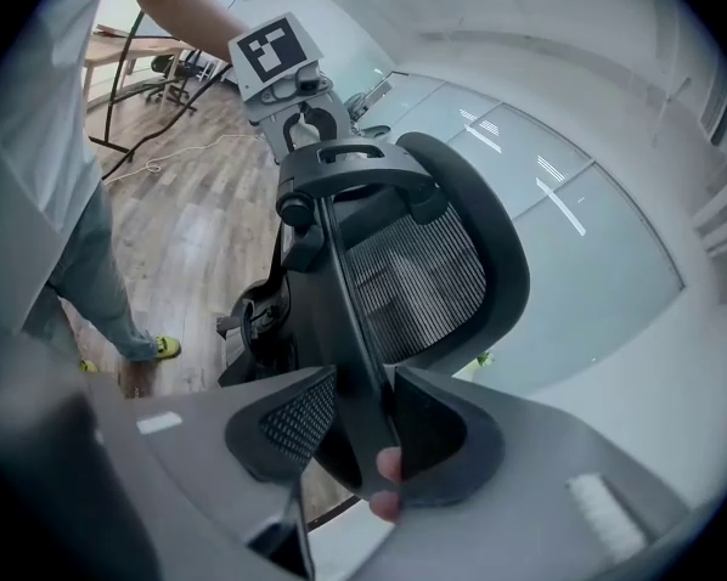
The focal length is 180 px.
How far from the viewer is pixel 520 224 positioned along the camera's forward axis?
97.1 centimetres

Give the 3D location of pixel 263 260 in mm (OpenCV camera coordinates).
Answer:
(-712, -206, 1207)

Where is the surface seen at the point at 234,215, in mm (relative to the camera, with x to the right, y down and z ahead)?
(-981, -554, 1167)

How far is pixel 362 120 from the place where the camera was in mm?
2549

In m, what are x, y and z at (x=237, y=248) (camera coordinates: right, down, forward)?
(-0.853, -0.276, 1.094)

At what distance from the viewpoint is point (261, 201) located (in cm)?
145.2

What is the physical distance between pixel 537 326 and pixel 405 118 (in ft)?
9.025

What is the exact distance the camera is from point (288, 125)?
179 mm

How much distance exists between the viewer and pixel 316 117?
19.3 centimetres

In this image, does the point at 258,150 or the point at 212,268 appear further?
the point at 258,150

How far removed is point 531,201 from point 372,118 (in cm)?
287.3

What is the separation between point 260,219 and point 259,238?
0.719 ft

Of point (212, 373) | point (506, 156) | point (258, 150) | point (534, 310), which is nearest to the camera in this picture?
point (212, 373)

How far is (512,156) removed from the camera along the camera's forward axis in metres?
0.998

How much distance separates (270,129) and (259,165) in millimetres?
2143

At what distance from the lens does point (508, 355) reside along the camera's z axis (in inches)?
36.95

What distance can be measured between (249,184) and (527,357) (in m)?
2.553

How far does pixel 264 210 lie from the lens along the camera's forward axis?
1.426 meters

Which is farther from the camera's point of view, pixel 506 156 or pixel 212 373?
pixel 506 156

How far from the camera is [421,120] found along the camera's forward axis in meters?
1.671

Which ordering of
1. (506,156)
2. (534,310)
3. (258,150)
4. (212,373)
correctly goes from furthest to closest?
(258,150), (506,156), (534,310), (212,373)

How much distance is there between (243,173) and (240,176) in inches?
3.56

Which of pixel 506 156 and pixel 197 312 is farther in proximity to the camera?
pixel 506 156
